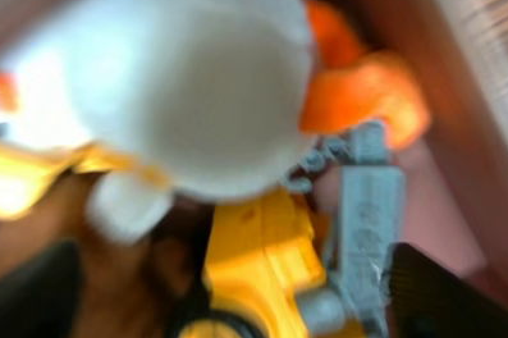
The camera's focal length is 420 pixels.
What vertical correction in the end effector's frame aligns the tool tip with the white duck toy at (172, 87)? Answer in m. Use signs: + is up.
0.030
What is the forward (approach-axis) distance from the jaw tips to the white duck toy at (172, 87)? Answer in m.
0.027
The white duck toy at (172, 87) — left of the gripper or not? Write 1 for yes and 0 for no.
1
